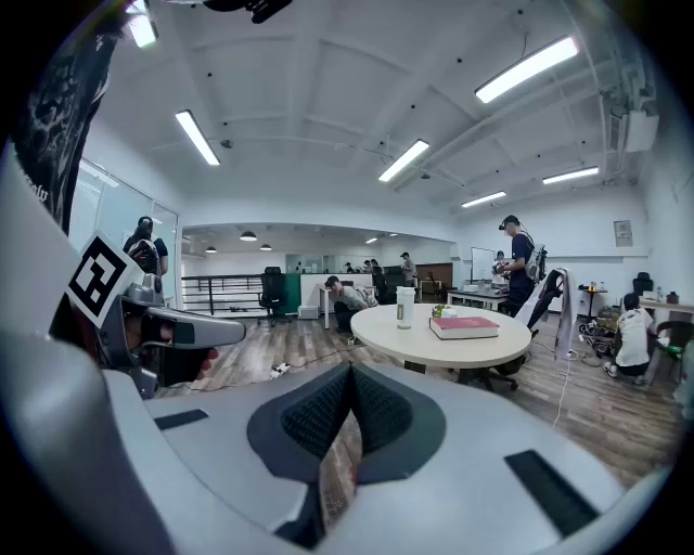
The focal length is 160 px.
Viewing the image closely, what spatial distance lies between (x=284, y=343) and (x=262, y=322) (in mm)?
1192

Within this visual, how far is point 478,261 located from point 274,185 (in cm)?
575.9

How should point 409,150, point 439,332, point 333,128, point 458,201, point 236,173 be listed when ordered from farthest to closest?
point 458,201 → point 236,173 → point 333,128 → point 409,150 → point 439,332

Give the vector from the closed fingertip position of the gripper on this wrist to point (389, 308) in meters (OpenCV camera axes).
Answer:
(0.311, 0.168, 1.152)

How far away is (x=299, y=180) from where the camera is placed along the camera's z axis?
3.49 m

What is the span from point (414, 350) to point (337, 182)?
4.30 m

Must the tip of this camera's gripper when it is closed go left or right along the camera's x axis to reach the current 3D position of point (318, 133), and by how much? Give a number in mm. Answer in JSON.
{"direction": "left", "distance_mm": 646}

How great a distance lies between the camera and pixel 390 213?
435.8cm

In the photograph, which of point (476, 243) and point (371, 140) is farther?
point (476, 243)

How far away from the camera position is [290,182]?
134.29 inches

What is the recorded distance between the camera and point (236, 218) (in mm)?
3062

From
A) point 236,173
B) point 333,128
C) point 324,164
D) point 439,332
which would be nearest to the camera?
point 439,332

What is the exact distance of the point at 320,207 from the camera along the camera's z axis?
12.091 feet

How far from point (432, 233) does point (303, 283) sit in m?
4.25

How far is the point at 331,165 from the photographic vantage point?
3.59 metres

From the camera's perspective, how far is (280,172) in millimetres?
3316

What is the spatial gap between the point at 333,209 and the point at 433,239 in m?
3.36

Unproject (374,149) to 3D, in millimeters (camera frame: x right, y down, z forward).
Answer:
(517, -2891, 3021)

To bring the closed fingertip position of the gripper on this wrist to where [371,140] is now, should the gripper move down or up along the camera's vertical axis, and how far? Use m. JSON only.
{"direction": "up", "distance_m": 2.942}

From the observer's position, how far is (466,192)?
398.4 cm

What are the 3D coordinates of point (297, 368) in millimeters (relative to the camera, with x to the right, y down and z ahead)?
(-595, 978, 1652)

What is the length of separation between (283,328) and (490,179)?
6088 mm

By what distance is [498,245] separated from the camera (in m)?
4.07

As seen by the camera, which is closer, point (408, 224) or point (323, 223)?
point (323, 223)

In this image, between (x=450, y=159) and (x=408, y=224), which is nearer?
(x=450, y=159)

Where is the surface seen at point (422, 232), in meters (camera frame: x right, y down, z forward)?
(2.221, -1.493, 4.771)

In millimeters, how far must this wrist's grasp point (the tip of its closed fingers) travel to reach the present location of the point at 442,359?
502
